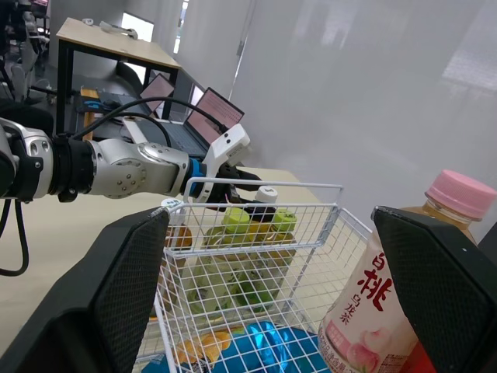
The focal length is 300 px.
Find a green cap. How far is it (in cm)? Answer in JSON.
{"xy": [237, 219], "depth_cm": 34.0}
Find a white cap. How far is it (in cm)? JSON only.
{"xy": [266, 194], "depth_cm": 40.5}
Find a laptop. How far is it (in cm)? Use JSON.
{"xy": [192, 137], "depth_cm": 120.2}
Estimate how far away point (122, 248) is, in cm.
6.8
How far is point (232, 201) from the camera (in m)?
0.388
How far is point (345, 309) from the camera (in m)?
0.201
